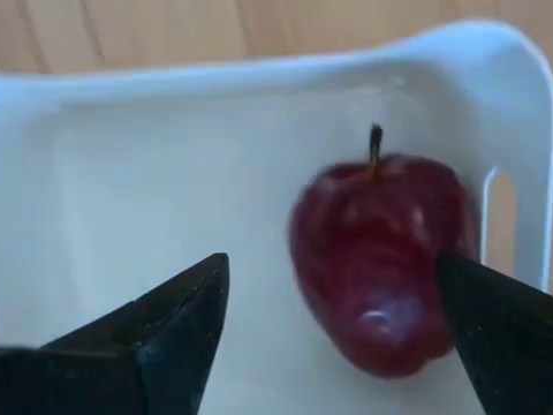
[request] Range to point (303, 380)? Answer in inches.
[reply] 8.0 in
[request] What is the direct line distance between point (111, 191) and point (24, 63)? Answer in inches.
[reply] 2.9 in
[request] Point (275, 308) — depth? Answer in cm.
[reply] 19.6 cm
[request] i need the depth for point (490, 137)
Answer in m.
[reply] 0.163 m
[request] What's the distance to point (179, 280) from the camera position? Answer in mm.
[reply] 84 mm
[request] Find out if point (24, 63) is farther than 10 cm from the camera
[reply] yes
